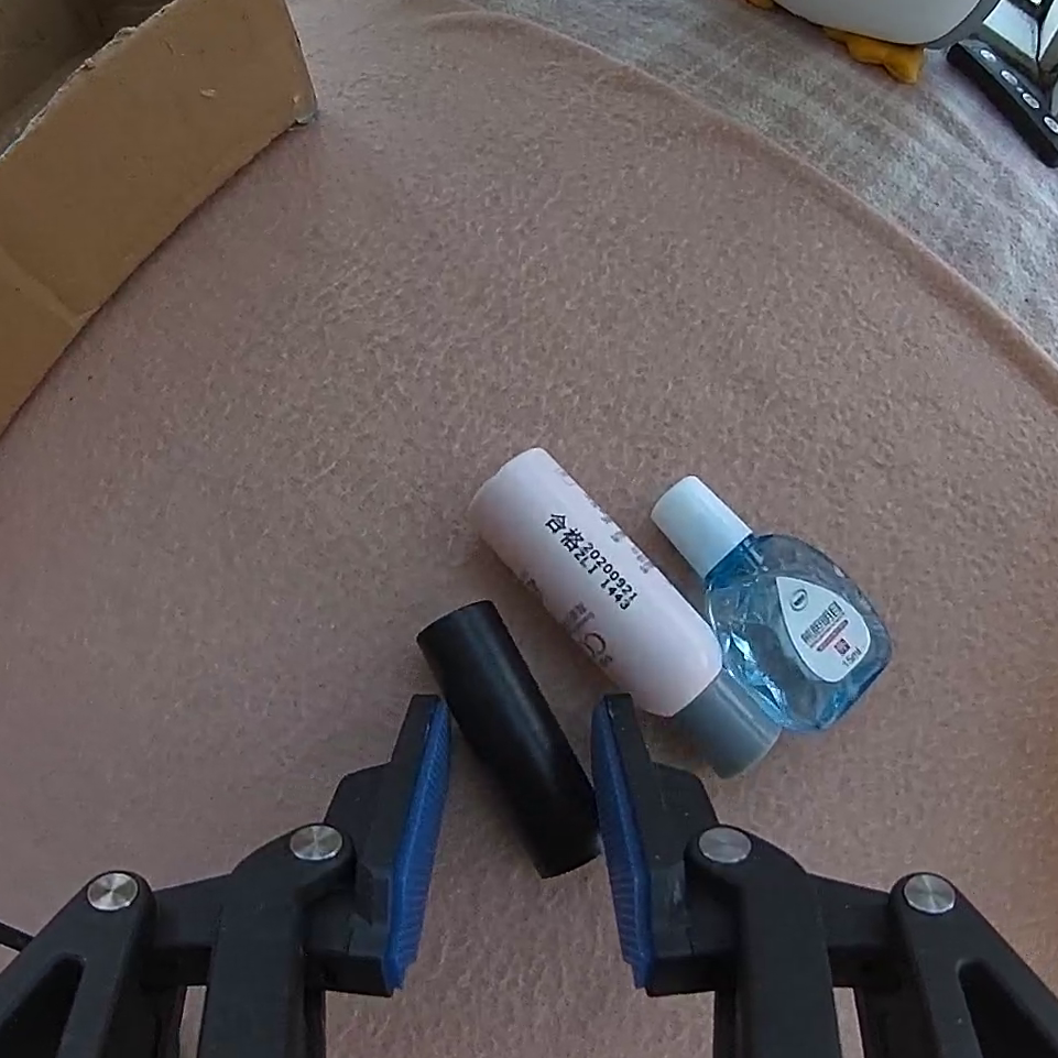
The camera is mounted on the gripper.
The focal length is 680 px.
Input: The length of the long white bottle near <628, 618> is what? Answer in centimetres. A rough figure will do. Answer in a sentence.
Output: The span of the long white bottle near <628, 618> along its longest direction is 7 cm.
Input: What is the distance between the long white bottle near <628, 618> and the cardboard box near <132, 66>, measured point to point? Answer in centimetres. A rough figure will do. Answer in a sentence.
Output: Going straight from the long white bottle near <628, 618> to the cardboard box near <132, 66> covers 16 cm.
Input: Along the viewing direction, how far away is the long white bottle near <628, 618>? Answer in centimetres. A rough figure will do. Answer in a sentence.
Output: From where the picture was taken, the long white bottle near <628, 618> is about 12 cm away.
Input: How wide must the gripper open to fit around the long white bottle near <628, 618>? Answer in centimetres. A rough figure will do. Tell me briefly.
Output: The long white bottle near <628, 618> measures 2 cm across.
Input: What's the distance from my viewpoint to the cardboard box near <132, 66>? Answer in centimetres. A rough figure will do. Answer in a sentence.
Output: Looking through the camera, the cardboard box near <132, 66> is about 11 cm away.
